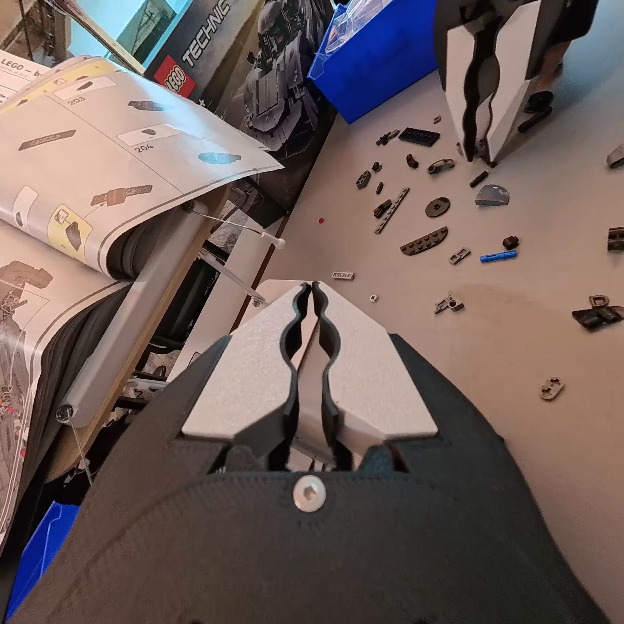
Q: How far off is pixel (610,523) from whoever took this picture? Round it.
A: 13 centimeters.
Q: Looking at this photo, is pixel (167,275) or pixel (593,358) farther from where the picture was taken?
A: Pixel (167,275).
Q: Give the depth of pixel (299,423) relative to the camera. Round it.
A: 27 centimeters.
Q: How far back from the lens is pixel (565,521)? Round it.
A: 14 centimeters.
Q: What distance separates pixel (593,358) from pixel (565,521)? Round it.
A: 9 centimeters.
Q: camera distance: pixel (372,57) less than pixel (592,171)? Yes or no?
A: No.
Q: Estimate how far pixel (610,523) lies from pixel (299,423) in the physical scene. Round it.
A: 22 centimeters.
